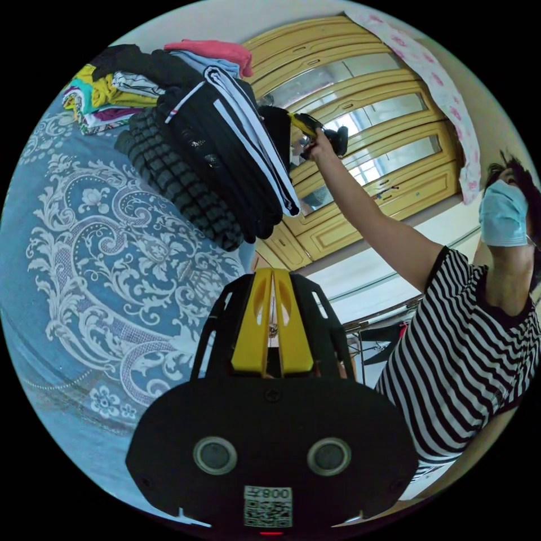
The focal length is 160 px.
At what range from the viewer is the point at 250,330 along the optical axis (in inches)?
3.04

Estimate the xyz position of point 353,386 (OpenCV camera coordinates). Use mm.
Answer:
(30, 42, 47)

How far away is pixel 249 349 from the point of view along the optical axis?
68 mm

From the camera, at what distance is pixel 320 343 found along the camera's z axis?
0.232 feet

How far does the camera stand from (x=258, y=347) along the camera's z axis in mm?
69

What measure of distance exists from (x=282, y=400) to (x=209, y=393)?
0.027m

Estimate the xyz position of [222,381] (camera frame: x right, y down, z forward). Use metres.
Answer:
(-0.019, 0.039, 0.050)

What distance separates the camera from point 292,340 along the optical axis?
7.3 centimetres

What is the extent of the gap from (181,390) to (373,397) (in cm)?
7.3

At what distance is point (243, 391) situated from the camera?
0.047m

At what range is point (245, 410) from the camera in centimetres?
4.2

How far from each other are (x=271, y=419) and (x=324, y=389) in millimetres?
22

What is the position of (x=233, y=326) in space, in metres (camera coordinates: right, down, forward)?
(-0.021, 0.026, 0.078)

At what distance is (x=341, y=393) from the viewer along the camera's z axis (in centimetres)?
4.6

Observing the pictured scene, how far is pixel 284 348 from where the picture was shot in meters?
0.070

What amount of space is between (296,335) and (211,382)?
44mm
